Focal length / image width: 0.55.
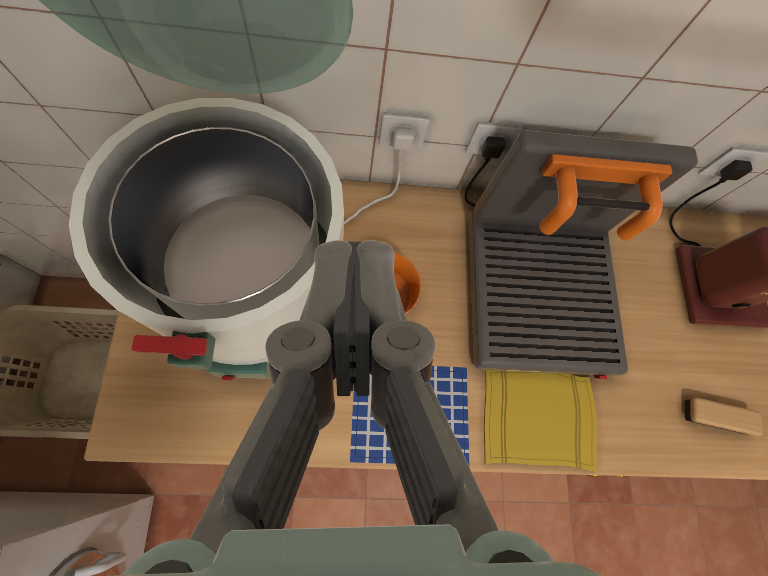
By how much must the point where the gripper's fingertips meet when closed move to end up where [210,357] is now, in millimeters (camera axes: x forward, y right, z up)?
(377, -195, -79)

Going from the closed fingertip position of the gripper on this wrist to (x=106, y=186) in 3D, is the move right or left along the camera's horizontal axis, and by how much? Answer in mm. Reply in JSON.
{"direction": "left", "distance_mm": 353}

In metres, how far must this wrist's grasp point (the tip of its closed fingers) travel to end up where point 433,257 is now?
0.802

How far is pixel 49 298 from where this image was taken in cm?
164.5

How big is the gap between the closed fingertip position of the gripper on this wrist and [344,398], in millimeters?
714

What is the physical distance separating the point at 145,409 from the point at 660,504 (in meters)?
1.798

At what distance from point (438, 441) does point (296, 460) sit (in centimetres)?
3.1

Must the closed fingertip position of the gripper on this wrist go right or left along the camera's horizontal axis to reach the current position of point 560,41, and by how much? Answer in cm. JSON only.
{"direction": "right", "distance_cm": 26.0}

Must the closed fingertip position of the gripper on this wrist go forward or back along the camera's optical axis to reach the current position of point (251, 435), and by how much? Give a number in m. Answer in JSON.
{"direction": "back", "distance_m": 0.055}

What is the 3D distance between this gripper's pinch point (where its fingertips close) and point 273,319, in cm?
41.4

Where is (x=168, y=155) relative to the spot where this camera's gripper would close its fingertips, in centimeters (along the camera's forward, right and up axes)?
(47.0, -29.1, 18.7)

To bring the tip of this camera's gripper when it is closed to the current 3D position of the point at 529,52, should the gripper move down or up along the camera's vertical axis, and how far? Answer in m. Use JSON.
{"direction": "up", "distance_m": 0.347}

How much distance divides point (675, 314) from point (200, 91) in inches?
40.87

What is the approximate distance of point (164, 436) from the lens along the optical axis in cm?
76.5

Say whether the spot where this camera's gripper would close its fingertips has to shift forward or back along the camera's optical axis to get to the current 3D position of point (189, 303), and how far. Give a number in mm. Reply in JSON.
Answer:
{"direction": "forward", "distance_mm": 382}

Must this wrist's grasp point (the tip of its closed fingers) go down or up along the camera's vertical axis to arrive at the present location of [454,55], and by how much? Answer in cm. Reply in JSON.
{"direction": "up", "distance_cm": 34.8}

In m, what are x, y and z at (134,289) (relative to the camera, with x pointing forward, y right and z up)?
(0.614, -0.352, -0.002)

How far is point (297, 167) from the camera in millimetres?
601

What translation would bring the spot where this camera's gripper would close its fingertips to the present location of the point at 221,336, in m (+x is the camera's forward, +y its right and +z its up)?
(0.387, -0.186, -0.056)

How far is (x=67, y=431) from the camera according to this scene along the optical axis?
1.270 metres
